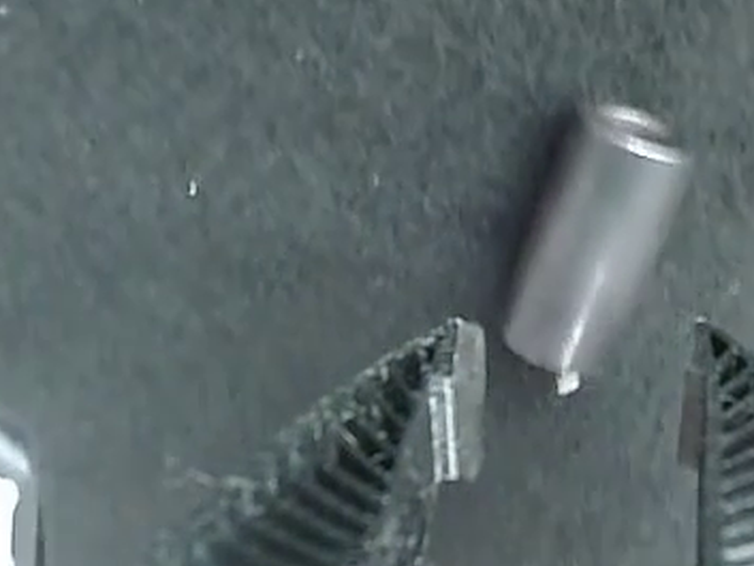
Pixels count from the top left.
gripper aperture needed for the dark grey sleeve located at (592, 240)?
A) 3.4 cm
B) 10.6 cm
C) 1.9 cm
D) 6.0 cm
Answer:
C
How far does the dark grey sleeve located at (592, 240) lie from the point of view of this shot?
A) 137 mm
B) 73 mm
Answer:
A
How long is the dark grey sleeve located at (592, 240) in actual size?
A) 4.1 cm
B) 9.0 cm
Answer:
A
